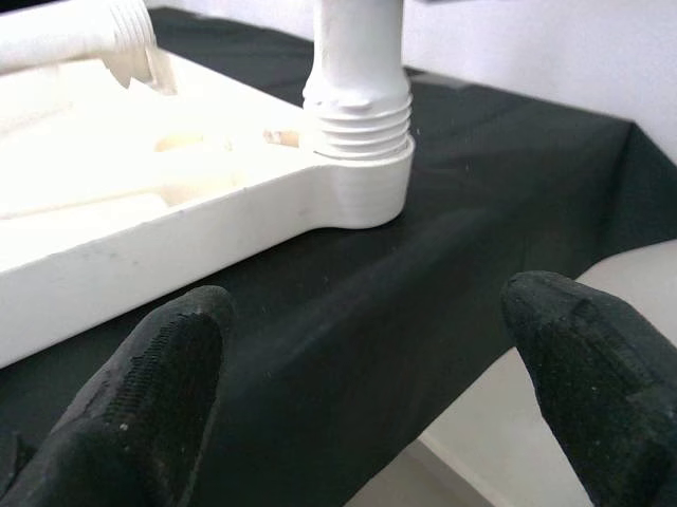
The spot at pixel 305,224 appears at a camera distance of 0.208 metres.
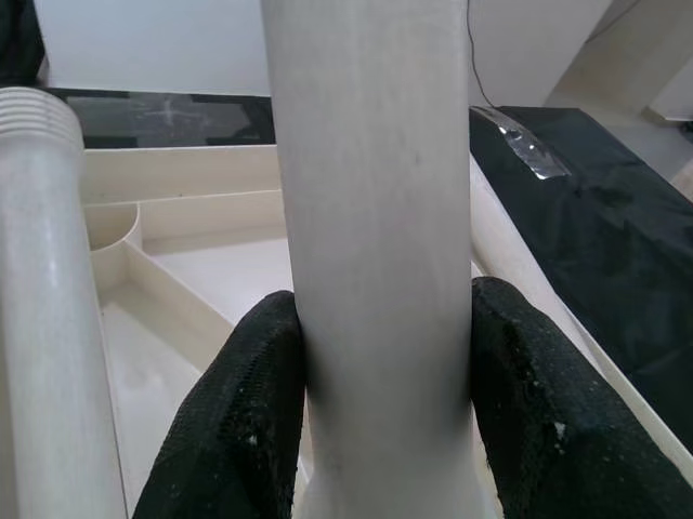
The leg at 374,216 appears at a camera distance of 0.072 metres.
